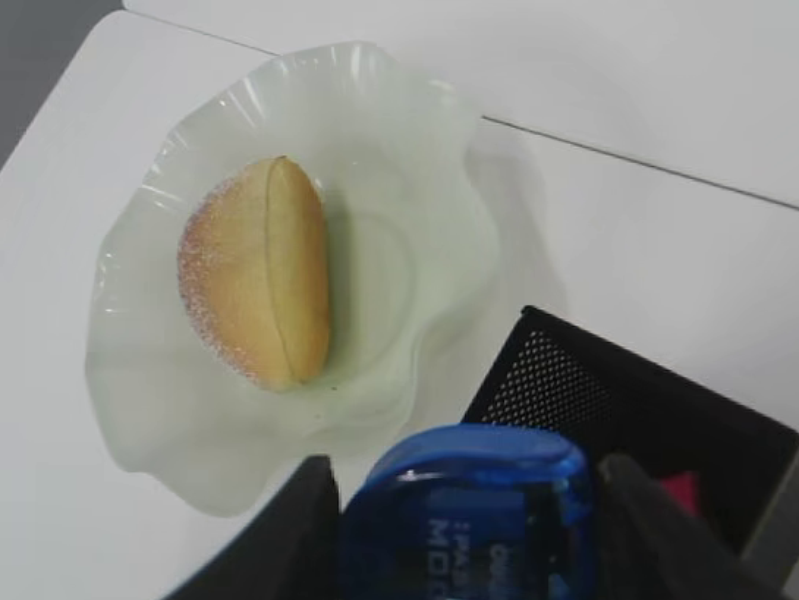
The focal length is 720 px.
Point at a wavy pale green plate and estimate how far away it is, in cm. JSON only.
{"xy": [424, 176], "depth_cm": 34.0}
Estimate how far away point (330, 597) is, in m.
0.100
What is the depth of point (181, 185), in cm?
38.0
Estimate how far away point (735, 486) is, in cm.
24.1
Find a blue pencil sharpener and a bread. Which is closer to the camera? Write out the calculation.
Blue pencil sharpener: at (469, 547), depth ≈ 10.2 cm
Bread: at (263, 270), depth ≈ 31.5 cm
Depths: 10.2 < 31.5
Answer: blue pencil sharpener
